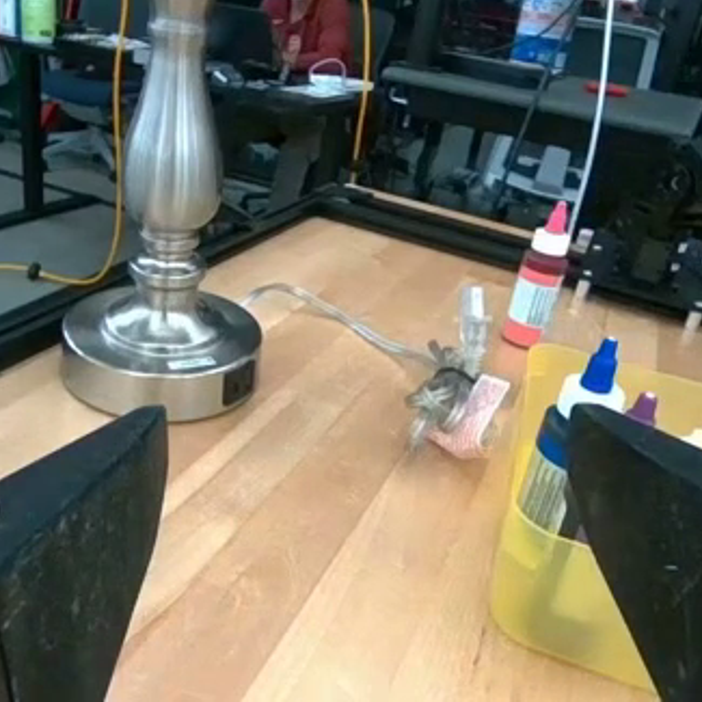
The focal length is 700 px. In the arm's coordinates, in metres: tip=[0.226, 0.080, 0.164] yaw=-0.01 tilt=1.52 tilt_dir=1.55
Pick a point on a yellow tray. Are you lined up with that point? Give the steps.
Yellow tray: at (554, 608)
Spot straight below the gripper: below the image
Offset right in the image: about 0.110 m
Offset up in the image: about 0.113 m
Image right, in the arm's axes = (cos(yaw), sin(yaw)) = (cos(-0.01), sin(-0.01)) = (1.000, -0.010)
Image up, in the arm's axes = (-sin(yaw), cos(yaw)) = (0.010, 1.000)
Move = offset right * image right + offset up * image up = 0.110 * (1.000, -0.010) + 0.113 * (0.010, 1.000) = (0.111, 0.112) m
Target = tip + move = (0.226, 0.080) + (0.111, 0.112) = (0.337, 0.192) m
Length of the move = sqrt(0.111^2 + 0.112^2) = 0.158 m
Lined up (within 0.02 m)? 0.158 >= 0.02, so no
